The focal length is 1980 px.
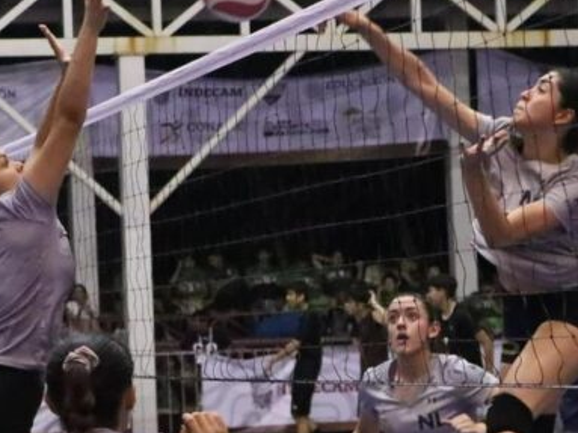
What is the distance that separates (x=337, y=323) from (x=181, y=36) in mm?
3536

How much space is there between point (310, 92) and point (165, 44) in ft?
5.31

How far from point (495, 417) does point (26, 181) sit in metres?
1.73

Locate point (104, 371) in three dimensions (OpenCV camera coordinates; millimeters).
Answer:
(-408, 344, 4379)

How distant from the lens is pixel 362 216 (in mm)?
23524

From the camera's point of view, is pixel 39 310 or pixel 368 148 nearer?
pixel 39 310

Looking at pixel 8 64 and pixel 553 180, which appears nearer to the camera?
pixel 553 180

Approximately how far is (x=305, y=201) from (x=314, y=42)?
7.31 feet

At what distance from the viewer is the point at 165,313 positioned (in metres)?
20.5

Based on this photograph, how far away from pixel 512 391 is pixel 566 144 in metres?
0.84

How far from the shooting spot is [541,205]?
6.27 m

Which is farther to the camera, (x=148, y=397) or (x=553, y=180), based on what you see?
(x=148, y=397)

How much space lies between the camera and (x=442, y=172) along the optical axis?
894 inches

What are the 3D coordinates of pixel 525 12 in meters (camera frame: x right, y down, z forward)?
(1.92, -1.66, 16.21)

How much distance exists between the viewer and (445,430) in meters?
7.99

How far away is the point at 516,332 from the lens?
22.3 ft

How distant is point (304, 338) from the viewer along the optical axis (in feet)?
62.5

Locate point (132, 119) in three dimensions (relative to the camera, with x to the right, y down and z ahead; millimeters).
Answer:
(-1287, -792, 16217)

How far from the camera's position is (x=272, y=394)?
21.1 metres

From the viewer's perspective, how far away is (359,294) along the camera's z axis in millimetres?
17541

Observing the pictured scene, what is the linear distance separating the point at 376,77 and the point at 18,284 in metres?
14.2
